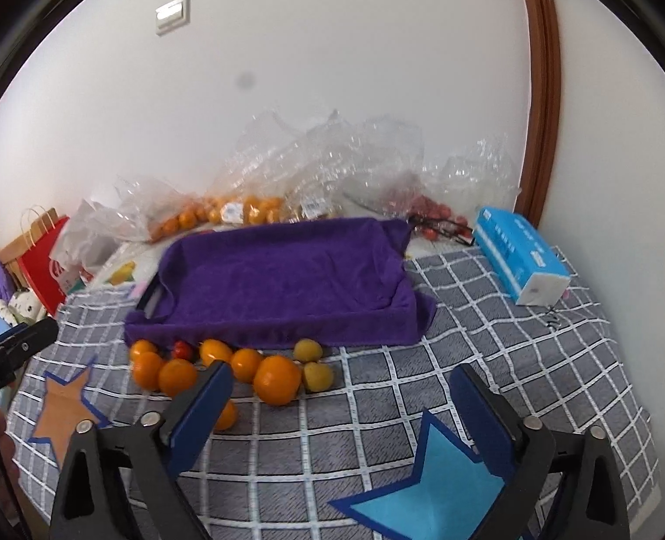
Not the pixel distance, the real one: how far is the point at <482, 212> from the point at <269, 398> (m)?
around 0.376 m
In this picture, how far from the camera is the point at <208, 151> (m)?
around 0.509 m
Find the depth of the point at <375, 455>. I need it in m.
around 0.166 m
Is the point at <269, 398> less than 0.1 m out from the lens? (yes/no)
no
